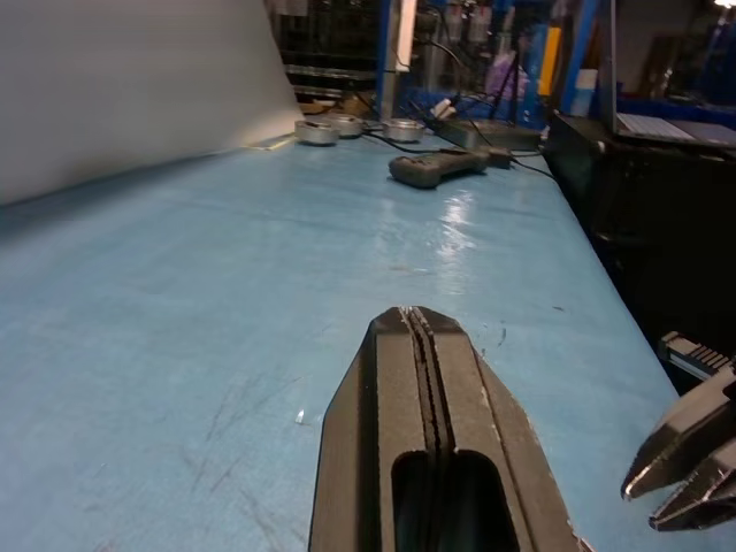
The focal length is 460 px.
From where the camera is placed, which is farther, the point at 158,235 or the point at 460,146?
the point at 460,146

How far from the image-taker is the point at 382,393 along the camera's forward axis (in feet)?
0.228

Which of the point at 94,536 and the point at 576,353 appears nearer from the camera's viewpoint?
the point at 94,536

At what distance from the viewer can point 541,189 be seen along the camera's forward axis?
2.409 ft

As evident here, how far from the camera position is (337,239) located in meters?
0.492

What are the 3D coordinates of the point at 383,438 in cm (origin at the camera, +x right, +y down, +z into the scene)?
(0.2, 2.2, 6.3)

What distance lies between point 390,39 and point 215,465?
3.330 feet

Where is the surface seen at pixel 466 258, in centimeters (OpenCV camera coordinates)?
(10.3, -2.1, 47.4)

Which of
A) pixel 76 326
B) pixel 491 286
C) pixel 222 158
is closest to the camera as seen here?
pixel 76 326

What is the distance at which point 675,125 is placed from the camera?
0.801 metres

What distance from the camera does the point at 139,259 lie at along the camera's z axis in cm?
41.5

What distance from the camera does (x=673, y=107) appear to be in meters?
1.023

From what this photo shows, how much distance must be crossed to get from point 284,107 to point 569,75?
0.661m

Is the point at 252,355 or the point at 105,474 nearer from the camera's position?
the point at 105,474

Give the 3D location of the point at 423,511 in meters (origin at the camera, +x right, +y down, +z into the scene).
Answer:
(0.008, 0.034, 0.066)

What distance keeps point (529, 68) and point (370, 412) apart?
1198 millimetres

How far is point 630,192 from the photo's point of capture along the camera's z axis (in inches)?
26.86

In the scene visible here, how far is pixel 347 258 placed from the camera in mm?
453

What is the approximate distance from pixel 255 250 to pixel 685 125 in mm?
815

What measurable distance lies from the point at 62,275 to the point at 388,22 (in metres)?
0.891

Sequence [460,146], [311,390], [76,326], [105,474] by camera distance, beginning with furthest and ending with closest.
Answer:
[460,146] → [76,326] → [311,390] → [105,474]

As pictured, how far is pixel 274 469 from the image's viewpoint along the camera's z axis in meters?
0.228

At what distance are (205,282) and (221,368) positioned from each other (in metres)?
0.119
